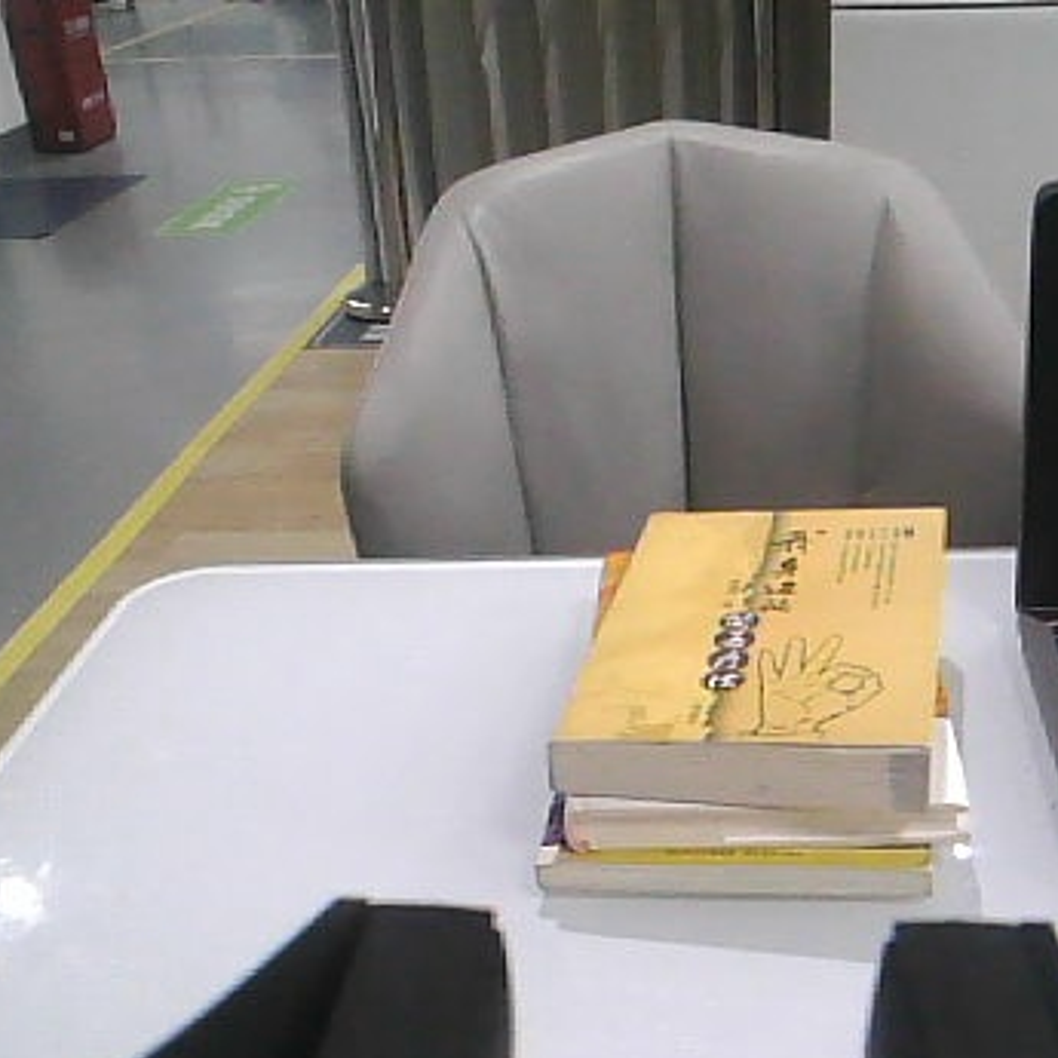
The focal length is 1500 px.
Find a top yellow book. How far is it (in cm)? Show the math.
Pixel: (755, 673)
Opposite edges: (594, 647), (937, 661)
Span in the image = sqrt((937 - 594)^2 + (661 - 647)^2) = 343 px
Real span ≈ 14.4 cm
Depth = focal length * real span / span in the image = 1500 * 14.4 / 343 = 63.0 cm
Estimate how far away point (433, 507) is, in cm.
101.9
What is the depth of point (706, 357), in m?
1.085
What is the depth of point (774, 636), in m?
0.628
